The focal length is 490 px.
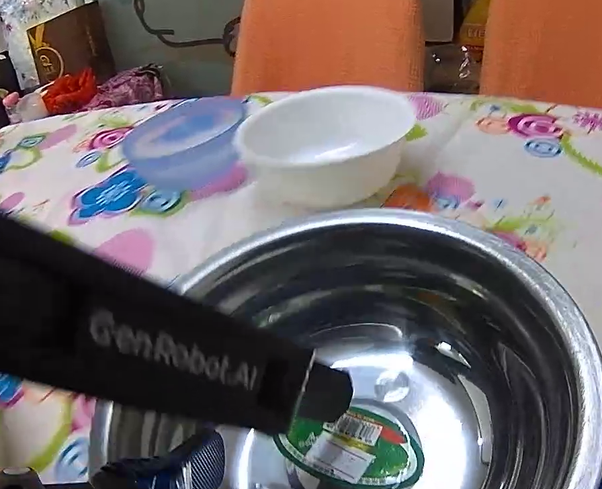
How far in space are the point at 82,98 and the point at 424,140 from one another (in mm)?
1409

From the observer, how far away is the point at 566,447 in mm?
93

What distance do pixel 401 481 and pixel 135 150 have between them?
0.320 meters

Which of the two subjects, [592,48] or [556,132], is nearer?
[556,132]

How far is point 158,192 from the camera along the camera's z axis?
1.247 ft

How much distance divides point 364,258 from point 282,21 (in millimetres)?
836

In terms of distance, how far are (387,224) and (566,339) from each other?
6.3 cm

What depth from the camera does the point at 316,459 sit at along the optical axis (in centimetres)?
13.9

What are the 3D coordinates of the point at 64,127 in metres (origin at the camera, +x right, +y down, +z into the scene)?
(-0.304, -0.155, 0.581)

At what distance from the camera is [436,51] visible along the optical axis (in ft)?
3.413

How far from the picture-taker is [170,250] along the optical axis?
0.318 metres

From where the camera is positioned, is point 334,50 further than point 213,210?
Yes

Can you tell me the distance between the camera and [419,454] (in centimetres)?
13.4

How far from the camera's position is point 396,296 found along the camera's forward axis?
0.507ft

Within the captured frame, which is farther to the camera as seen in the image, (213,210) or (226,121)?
(226,121)

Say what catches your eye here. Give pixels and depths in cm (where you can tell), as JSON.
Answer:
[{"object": "translucent blue bowl", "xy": [181, 142]}, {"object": "large steel bowl", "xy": [486, 313], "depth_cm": 13.3}, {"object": "white bowl", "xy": [328, 145], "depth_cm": 36.6}]

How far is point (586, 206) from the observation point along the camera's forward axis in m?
0.280

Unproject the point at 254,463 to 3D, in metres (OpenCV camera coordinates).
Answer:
(-0.016, 0.067, 0.145)
